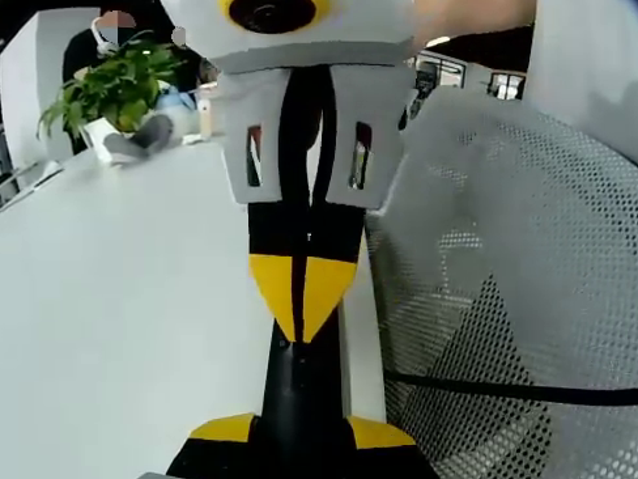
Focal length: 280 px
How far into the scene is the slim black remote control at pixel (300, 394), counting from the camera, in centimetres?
about 11.0 centimetres

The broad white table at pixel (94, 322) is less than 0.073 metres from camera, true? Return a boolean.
false

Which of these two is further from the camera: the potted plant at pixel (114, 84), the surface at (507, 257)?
the potted plant at pixel (114, 84)

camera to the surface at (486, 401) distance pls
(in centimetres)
about 12.2 centimetres

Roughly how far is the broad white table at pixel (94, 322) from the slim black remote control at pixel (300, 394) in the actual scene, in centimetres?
about 17.0 centimetres

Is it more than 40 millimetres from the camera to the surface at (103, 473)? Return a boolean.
true

